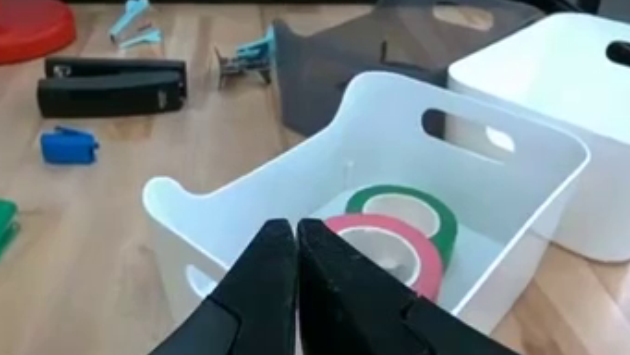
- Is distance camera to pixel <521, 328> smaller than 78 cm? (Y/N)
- Y
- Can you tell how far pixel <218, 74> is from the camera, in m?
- About 0.544 m
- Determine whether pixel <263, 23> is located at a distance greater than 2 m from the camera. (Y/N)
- N
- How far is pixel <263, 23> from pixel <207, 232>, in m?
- About 0.451 m
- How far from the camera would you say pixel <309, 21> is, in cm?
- About 68.1 cm
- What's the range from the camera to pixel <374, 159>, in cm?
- About 38.9 cm
